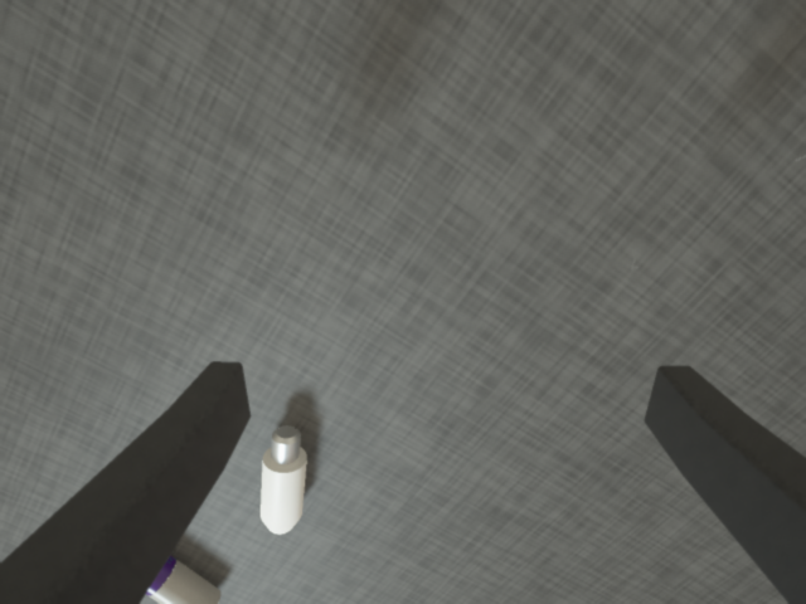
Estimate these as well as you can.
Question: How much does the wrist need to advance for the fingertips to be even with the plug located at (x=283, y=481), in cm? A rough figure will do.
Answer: 4cm

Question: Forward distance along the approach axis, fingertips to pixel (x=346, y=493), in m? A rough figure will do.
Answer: 0.06m

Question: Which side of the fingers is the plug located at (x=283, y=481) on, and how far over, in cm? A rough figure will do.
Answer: Left by 6cm

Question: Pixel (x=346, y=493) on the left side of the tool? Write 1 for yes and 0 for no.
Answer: 1

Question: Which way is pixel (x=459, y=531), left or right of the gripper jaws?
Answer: Right

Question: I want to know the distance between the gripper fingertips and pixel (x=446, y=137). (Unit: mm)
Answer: 88mm

